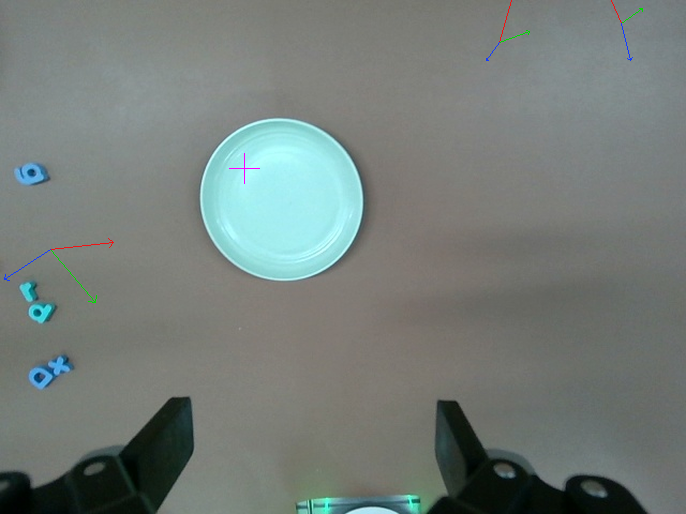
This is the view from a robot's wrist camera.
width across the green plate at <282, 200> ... 200 mm.
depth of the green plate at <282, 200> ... 525 mm.
